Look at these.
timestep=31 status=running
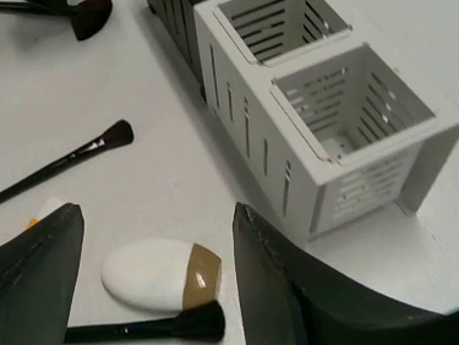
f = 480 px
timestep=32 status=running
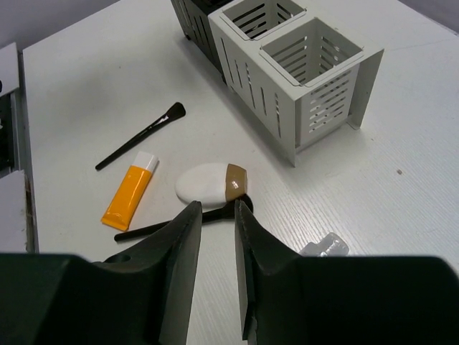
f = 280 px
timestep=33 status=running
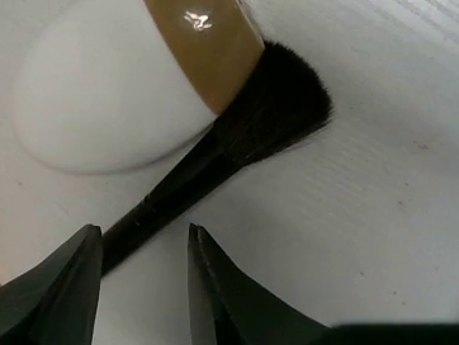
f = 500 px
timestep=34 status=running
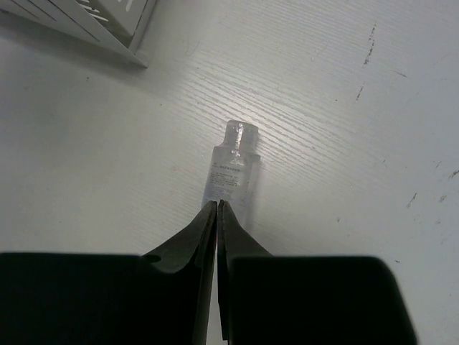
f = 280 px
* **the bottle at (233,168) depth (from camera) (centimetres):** 22.6
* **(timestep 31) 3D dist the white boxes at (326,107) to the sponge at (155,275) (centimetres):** 19.1
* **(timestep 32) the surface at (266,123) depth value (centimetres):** 38.3
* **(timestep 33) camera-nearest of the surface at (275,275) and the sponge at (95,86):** sponge at (95,86)
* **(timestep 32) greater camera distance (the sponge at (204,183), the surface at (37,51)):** surface at (37,51)
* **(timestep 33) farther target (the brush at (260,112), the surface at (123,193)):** surface at (123,193)
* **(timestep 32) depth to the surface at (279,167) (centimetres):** 38.2
